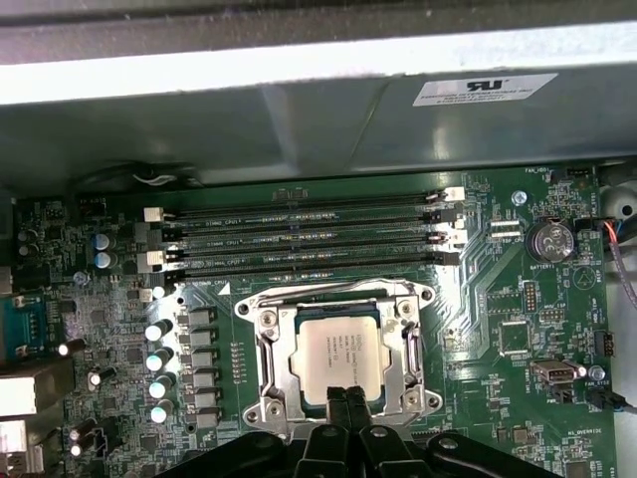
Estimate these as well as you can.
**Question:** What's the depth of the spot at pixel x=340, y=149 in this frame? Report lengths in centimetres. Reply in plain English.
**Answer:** From the viewpoint of this photo, the spot at pixel x=340, y=149 is 15 cm away.

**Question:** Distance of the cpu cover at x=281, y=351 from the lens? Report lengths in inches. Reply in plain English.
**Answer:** The depth of the cpu cover at x=281, y=351 is 8 in.

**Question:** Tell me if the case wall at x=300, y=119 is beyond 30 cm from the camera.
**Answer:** nope

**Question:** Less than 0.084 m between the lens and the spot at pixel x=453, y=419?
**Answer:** nope

